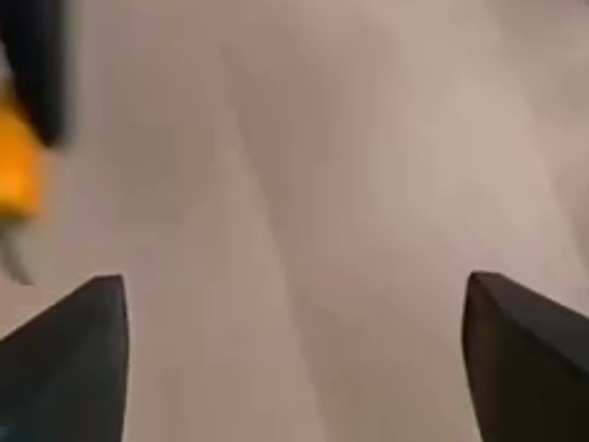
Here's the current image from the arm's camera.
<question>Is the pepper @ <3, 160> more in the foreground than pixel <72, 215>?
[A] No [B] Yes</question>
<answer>[B] Yes</answer>
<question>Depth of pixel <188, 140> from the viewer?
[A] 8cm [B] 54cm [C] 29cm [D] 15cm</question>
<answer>[C] 29cm</answer>
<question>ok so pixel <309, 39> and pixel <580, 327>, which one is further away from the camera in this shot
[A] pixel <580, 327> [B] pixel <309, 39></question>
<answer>[B] pixel <309, 39></answer>
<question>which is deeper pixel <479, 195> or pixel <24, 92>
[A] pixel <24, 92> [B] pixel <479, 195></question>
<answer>[B] pixel <479, 195></answer>
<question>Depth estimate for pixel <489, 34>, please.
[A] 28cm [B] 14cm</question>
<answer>[A] 28cm</answer>
